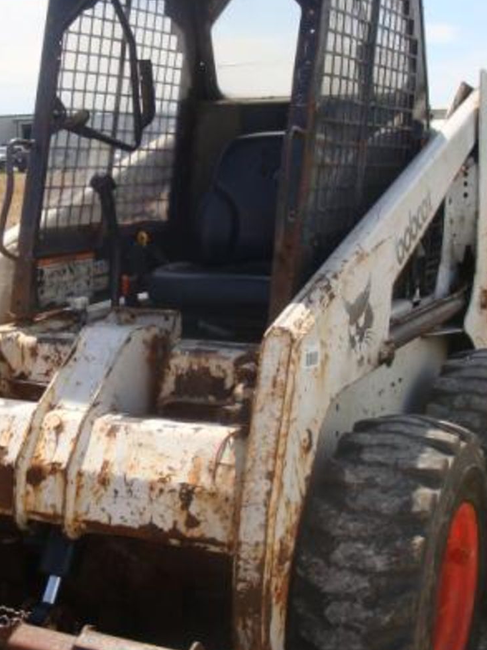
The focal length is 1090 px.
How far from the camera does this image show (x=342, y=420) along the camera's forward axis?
3611 millimetres

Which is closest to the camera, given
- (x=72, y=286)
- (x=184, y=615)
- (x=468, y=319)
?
(x=184, y=615)

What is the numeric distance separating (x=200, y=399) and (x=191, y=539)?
631 mm

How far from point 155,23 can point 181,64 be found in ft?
0.94

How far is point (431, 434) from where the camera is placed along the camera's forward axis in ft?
10.8

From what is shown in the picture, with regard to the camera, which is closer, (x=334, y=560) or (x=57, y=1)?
(x=334, y=560)

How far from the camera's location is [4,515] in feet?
10.6

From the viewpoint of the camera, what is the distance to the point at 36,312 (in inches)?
155

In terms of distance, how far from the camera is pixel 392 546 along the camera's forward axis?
2.95 meters

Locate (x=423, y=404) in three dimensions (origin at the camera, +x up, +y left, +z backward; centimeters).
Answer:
(-33, -74, -462)

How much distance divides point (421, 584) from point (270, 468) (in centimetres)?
50

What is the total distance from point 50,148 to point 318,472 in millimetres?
1583

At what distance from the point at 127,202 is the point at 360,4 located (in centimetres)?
130

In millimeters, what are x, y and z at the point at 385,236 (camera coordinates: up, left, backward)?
(292, -464, -3635)

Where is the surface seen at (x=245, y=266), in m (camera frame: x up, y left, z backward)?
(0.24, -0.01, -4.45)

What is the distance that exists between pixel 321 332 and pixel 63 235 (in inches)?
52.9

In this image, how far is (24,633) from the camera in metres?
2.54

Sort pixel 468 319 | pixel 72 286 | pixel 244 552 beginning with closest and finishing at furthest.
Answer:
pixel 244 552 < pixel 72 286 < pixel 468 319

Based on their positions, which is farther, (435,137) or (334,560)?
(435,137)

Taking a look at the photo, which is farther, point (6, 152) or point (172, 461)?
point (6, 152)

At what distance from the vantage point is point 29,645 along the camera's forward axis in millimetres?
2503

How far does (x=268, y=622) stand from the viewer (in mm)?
2870

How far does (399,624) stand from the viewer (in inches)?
115
